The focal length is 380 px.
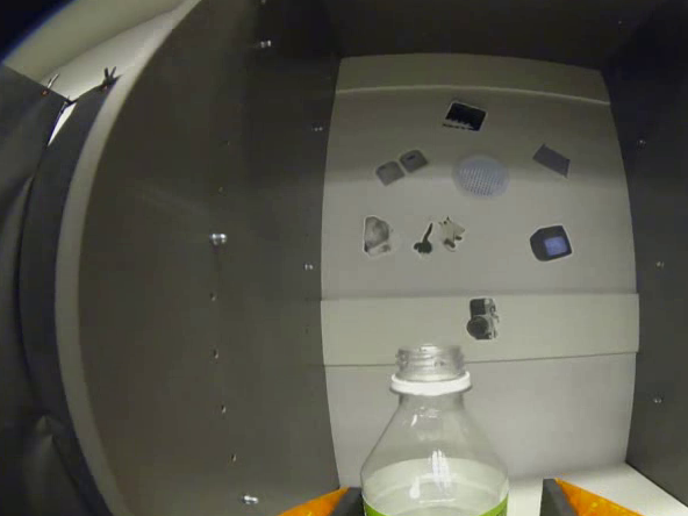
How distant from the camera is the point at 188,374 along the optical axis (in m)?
0.165

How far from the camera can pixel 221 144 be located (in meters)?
0.206

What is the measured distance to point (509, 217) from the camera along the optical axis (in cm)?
37.6

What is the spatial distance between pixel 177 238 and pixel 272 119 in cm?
15.5

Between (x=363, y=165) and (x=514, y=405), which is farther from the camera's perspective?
(x=363, y=165)

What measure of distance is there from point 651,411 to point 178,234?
0.451 m

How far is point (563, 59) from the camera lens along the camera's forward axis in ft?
1.297

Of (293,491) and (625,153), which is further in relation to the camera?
(625,153)

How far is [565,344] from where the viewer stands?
0.322 m

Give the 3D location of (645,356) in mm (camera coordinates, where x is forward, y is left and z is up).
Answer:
(287, -318, -110)

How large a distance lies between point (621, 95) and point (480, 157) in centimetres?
22.6

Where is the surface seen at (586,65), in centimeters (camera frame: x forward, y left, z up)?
(39.2, -31.0, 34.5)

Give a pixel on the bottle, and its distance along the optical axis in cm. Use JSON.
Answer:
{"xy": [436, 515], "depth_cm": 9.6}

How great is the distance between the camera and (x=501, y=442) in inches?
12.41

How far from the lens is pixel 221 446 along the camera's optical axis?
173mm

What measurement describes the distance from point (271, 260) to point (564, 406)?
33.6cm

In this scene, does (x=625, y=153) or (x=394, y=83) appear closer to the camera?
(x=625, y=153)

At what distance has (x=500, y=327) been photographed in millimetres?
340
